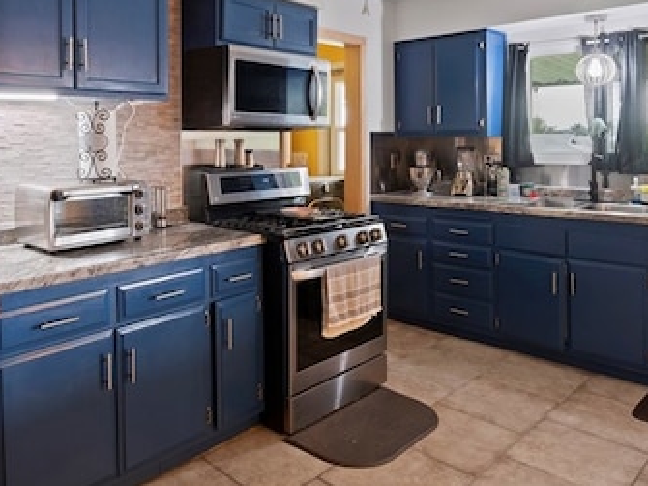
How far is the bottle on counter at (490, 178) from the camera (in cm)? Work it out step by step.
Edges: (491, 156), (491, 196)
True size ~ 31.1 cm
Size in the image = 196 - 156 = 40 px
Focal length ~ 580 px
Distance = focal length * true size / size in the image = 580 * 31.1 / 40 = 450.9 cm
